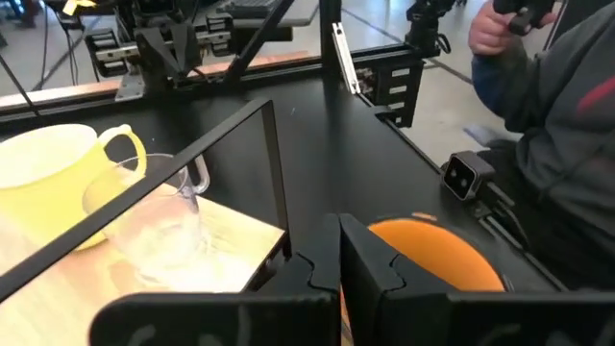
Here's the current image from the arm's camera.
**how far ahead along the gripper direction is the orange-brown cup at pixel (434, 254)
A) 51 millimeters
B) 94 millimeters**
B

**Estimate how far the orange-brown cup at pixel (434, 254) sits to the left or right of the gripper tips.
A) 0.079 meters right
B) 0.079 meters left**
A

